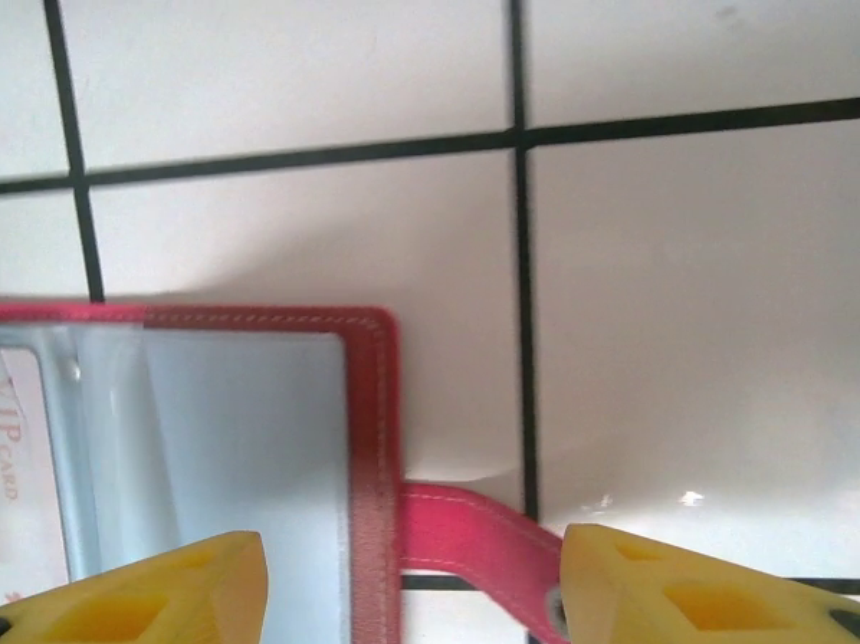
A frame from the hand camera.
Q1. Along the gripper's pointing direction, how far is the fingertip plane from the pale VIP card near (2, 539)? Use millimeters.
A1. 36 millimeters

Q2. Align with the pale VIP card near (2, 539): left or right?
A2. left

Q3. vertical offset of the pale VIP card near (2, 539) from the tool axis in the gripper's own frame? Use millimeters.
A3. down 32 millimeters

